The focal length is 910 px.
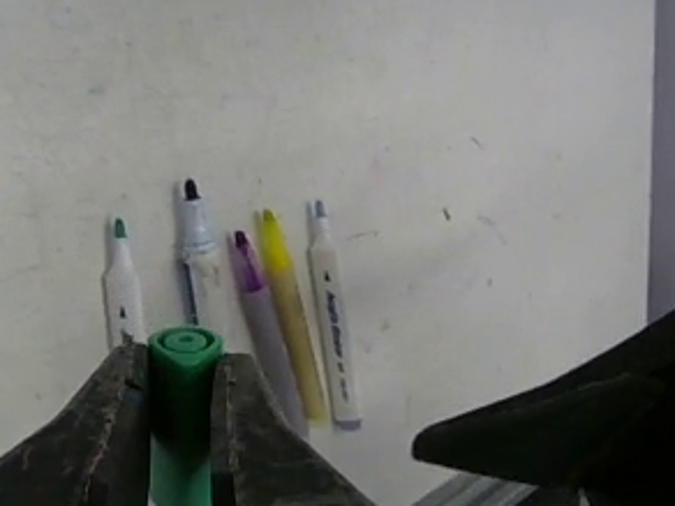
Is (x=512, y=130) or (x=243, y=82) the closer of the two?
(x=243, y=82)

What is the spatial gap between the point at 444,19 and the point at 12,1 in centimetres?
24.8

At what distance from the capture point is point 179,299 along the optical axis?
34.7cm

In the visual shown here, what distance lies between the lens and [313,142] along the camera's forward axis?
0.400m

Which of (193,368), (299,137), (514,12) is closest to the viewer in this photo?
(193,368)

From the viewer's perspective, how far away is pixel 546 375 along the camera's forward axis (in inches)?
23.88

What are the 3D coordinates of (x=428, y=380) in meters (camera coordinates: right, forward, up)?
(0.047, 0.494, -0.068)

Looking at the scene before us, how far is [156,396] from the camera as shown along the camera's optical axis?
0.466 feet

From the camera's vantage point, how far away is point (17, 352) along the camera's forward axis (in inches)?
11.55

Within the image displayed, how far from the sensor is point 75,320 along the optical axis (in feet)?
1.018

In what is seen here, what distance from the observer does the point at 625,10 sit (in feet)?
2.081

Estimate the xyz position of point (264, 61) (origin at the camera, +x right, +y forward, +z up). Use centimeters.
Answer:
(-3.0, 37.1, 7.8)

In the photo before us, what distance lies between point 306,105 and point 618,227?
0.346m

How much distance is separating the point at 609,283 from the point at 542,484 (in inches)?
15.34

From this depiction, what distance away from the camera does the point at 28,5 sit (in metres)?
0.283

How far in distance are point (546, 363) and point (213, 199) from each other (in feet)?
1.052

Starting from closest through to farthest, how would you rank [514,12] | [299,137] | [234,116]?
[234,116], [299,137], [514,12]

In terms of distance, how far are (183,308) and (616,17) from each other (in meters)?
0.406

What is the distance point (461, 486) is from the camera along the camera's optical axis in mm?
536

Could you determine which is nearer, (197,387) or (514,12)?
(197,387)

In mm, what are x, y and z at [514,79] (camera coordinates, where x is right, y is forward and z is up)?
(98, 530, 98)

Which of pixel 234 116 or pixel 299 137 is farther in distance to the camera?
pixel 299 137

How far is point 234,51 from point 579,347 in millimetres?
377
